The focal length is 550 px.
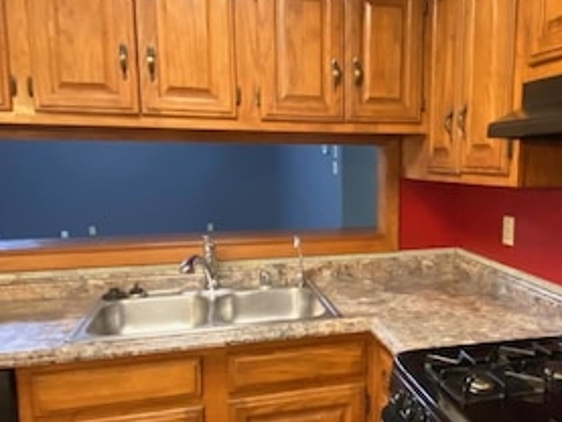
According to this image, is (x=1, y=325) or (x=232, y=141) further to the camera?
(x=232, y=141)

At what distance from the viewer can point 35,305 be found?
7.32ft

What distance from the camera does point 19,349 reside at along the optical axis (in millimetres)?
1726

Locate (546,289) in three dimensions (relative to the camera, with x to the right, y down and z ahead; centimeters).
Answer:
(100, 29, 190)

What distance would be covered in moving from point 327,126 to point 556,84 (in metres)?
0.98

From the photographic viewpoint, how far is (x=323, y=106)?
7.10ft

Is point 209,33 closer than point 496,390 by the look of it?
No

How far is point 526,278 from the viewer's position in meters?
2.02

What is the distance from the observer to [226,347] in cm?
181

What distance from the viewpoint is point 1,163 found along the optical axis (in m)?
7.79

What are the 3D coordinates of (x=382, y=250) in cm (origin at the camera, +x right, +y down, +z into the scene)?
(49, 19, 252)

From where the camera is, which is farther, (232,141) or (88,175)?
(88,175)

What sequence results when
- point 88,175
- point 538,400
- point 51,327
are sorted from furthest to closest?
1. point 88,175
2. point 51,327
3. point 538,400

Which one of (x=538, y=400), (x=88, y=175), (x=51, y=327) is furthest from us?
(x=88, y=175)

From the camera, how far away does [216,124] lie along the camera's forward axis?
6.97 feet

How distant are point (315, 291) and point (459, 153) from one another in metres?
0.82

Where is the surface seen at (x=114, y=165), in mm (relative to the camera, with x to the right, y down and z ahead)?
(-2169, -599, 7939)

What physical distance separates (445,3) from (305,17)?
53 centimetres

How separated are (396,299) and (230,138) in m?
0.98

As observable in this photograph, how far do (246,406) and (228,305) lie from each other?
54 centimetres

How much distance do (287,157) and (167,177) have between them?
1707 mm

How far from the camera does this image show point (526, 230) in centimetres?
204

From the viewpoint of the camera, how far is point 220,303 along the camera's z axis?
90.3 inches
